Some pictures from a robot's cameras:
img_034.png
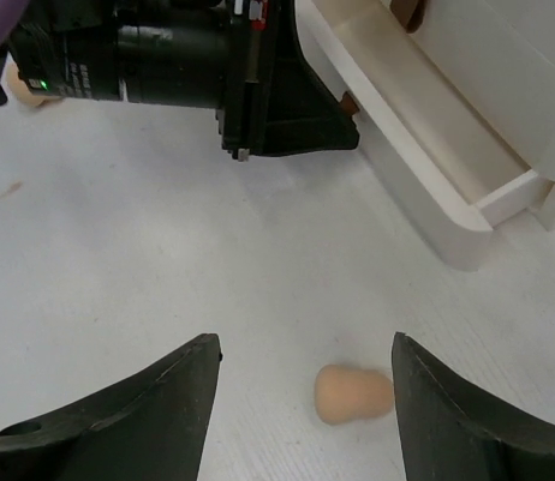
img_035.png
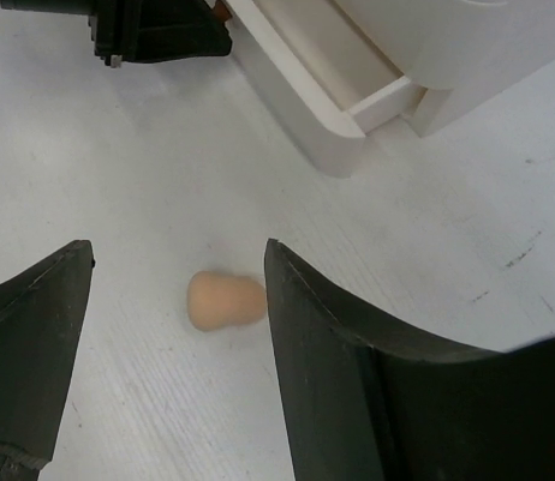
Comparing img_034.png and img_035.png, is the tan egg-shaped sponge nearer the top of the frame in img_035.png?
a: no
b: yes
b
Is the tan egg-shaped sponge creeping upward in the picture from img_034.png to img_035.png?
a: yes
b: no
a
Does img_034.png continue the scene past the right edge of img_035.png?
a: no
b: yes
a
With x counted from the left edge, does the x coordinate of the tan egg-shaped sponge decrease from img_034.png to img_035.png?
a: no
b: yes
b
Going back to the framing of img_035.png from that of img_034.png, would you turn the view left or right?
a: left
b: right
b
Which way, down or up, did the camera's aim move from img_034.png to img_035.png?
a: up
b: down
b
